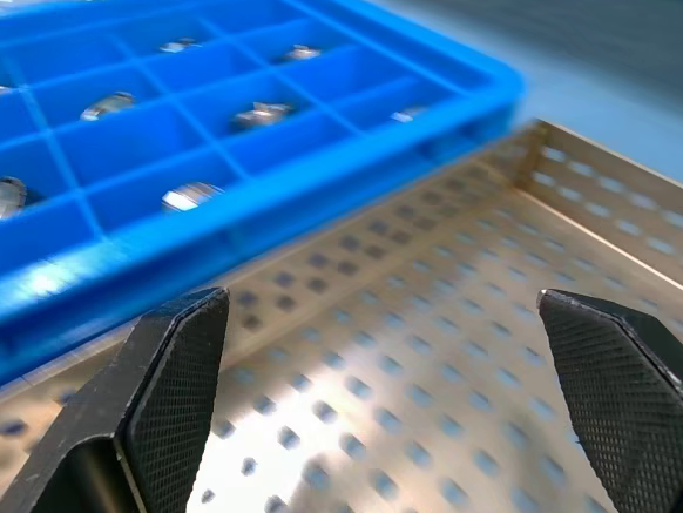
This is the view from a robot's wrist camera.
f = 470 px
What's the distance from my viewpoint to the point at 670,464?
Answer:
Roughly 6.3 centimeters.
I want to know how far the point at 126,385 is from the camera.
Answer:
Roughly 6.3 centimeters.
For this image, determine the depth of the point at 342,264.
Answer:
Roughly 17.7 centimeters.
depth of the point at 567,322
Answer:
Roughly 9.2 centimeters.
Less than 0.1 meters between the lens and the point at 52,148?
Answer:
Nope.
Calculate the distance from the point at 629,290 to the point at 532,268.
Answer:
Roughly 4.0 centimeters.
